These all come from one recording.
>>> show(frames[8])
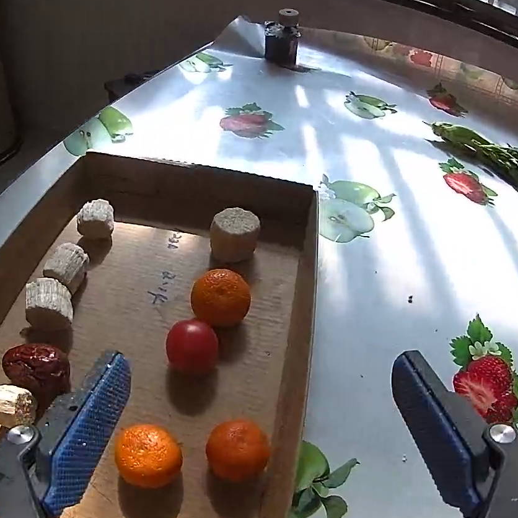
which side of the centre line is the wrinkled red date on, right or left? Left.
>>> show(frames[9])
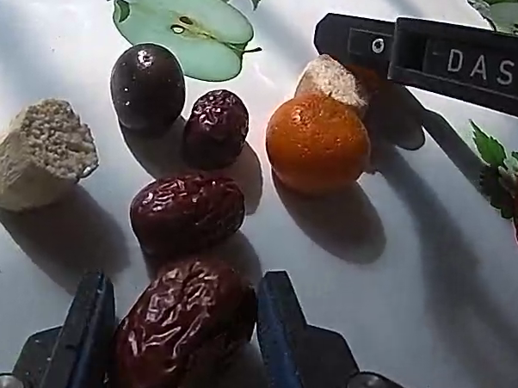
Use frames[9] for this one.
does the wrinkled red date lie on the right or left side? Left.
